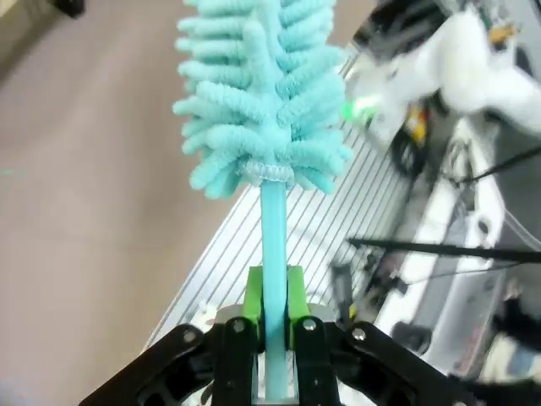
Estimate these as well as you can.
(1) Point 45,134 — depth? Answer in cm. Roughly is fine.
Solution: 36 centimeters
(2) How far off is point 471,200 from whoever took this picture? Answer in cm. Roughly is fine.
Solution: 93 centimeters
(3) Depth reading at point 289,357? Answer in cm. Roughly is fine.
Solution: 13 centimeters
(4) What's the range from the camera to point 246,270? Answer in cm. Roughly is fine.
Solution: 68 centimeters
